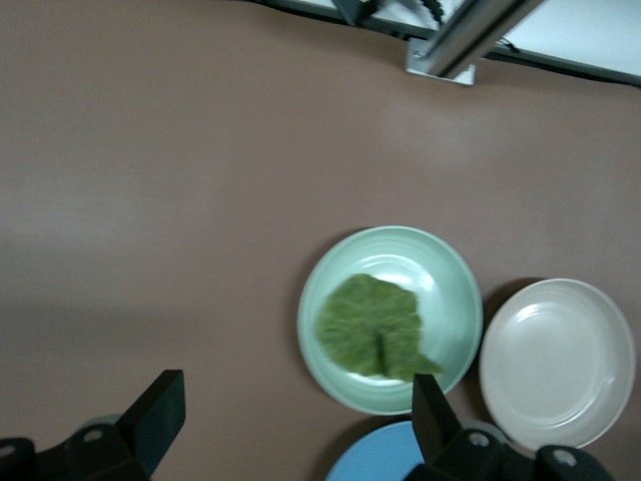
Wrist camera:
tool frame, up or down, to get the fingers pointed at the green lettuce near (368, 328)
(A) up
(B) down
B
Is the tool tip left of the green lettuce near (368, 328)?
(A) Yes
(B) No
A
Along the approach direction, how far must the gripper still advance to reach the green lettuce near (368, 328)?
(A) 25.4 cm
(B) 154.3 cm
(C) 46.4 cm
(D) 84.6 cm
A
